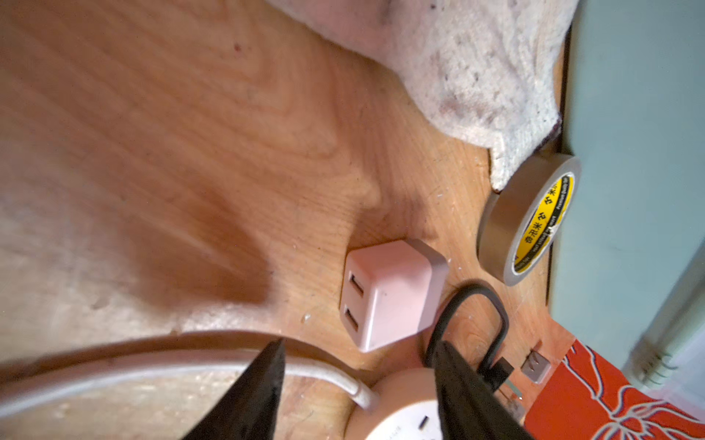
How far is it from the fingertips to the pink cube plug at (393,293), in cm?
About 2.7 cm.
